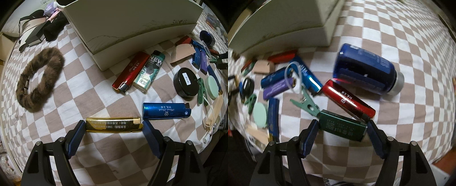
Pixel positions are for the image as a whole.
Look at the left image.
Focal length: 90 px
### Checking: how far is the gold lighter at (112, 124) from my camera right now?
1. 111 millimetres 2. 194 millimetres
1

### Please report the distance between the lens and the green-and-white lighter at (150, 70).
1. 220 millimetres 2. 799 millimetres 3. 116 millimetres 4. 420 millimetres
3

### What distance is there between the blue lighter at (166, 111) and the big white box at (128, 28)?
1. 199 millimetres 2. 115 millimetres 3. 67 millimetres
2

